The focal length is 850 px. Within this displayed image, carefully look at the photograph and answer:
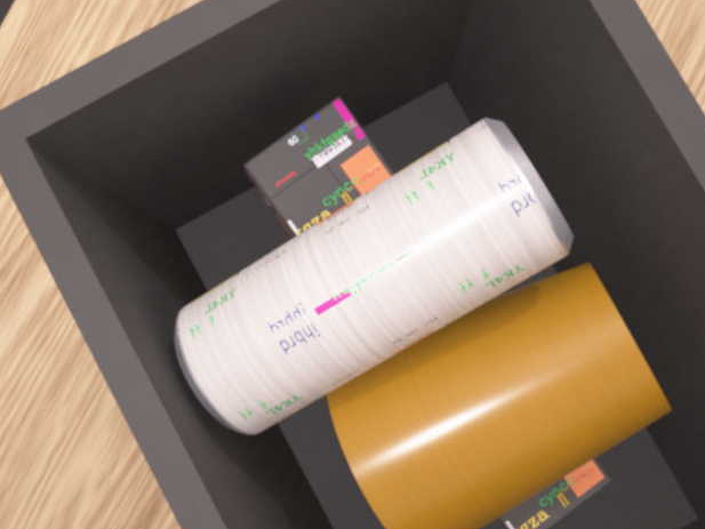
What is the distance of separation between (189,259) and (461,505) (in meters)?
0.234

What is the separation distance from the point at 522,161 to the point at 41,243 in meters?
0.151

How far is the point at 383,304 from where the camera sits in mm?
273

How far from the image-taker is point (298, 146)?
0.321 meters

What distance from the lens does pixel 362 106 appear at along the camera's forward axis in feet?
1.456

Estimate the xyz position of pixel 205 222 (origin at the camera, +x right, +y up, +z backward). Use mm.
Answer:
(-84, 24, -483)

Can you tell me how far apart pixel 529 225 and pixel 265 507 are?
0.149 meters

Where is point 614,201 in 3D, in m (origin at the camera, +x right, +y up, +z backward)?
(0.103, 0.025, -0.339)

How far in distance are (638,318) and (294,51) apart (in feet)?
0.634

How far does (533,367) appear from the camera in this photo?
11.39 inches

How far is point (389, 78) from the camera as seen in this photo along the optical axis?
419 millimetres

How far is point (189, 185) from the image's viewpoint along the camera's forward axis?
413 mm

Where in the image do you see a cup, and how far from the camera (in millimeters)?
(494, 409), 290 millimeters

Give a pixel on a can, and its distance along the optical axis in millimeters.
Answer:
[370, 280], 271 millimeters

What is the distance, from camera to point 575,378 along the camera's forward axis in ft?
0.939

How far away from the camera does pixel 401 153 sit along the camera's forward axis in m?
0.485
